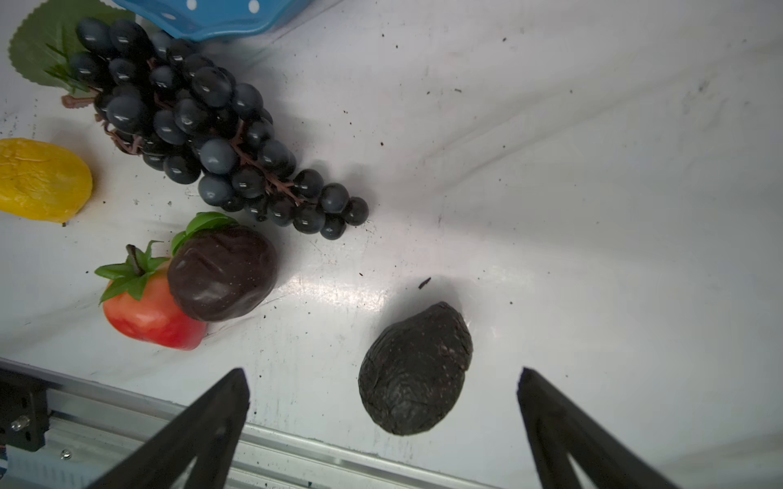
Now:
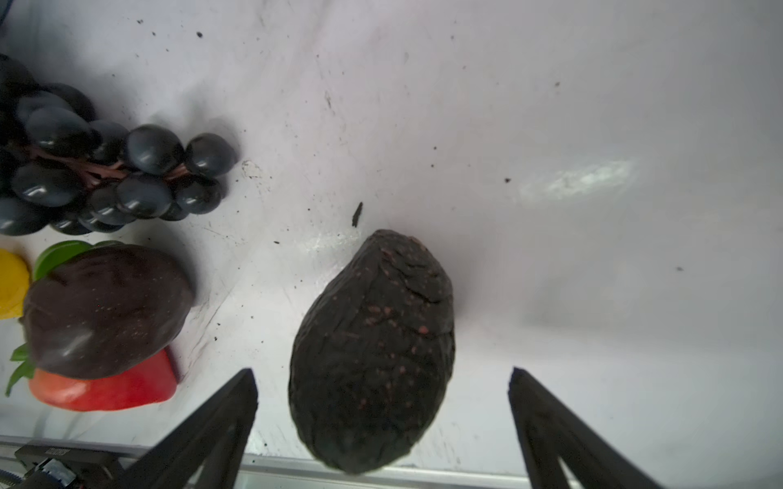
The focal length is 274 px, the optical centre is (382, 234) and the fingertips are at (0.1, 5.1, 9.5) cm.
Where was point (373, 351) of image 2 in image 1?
[439, 369]
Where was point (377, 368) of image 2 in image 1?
[439, 378]
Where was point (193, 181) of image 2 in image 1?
[338, 221]
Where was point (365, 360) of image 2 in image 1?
[433, 372]
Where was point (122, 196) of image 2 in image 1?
[304, 216]
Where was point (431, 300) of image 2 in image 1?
[468, 352]
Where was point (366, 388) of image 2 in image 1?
[431, 387]
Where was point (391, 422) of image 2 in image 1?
[436, 409]
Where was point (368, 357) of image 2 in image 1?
[436, 371]
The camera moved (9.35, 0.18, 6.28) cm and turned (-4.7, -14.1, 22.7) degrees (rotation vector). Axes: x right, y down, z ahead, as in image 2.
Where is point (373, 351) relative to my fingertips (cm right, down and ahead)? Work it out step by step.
Match in image 1: (439, 369)
Lens distortion: small
Without the rotation = (439, 369) rotated by (4.7, 14.1, -22.7) degrees = (559, 307)
Parallax in x = 559 - 373 = 186 px
Pixels from centre = 559 - 382 = 177 px
Depth = (focal length × move right - pixels from centre × move ahead) / parallax = (274 × 9.35 - 177 × 6.28) / 186 = (2561.9 - 1111.56) / 186 = 1450.34 / 186 = 7.8 cm
Right of the camera ≈ -0.3 cm
Down from the camera ≈ 3.1 cm
From the fingertips = (right, down, depth) - fingertips = (-0.3, 3.1, 7.8) - (0.1, 5.1, 9.5) = (-0.4, -2.0, -1.7) cm
Between the fingers? no
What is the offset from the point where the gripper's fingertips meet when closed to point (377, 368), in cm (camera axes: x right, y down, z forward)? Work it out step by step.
Match in image 1: (439, 378)
Lens distortion: small
Without the rotation = (439, 378) rotated by (4.7, 14.1, -22.7) degrees = (562, 316)
Parallax in x = 562 - 377 = 185 px
Pixels from centre = 562 - 382 = 180 px
Depth = (focal length × move right - pixels from centre × move ahead) / parallax = (274 × 9.35 - 180 × 6.28) / 185 = (2561.9 - 1130.4) / 185 = 1431.5 / 185 = 7.7 cm
Right of the camera ≈ -0.1 cm
Down from the camera ≈ 3.5 cm
From the fingertips = (right, down, depth) - fingertips = (-0.1, 3.5, 7.7) - (0.1, 5.1, 9.5) = (-0.2, -1.6, -1.8) cm
Between the fingers? no
